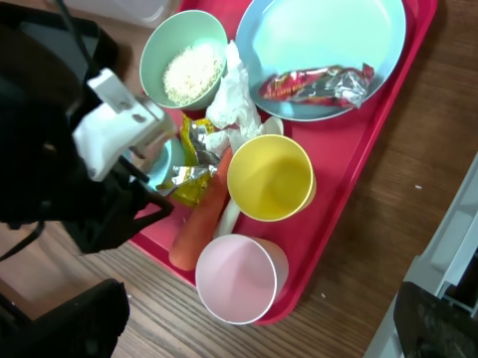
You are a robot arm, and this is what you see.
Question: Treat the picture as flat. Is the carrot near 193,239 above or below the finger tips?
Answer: The carrot near 193,239 appears above the finger tips in the picture.

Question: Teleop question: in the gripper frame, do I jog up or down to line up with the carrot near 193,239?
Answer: You'd move down.

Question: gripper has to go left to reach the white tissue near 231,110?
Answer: Yes.

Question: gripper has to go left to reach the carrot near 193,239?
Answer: Yes.

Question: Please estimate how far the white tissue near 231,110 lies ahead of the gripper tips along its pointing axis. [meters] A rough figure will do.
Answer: That'd be 0.25 meters.

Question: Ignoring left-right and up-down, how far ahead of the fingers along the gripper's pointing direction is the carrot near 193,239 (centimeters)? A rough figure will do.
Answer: Around 22 centimeters forward.

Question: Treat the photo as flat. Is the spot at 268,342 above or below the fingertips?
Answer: In the photo, the spot at 268,342 is below the fingertips.

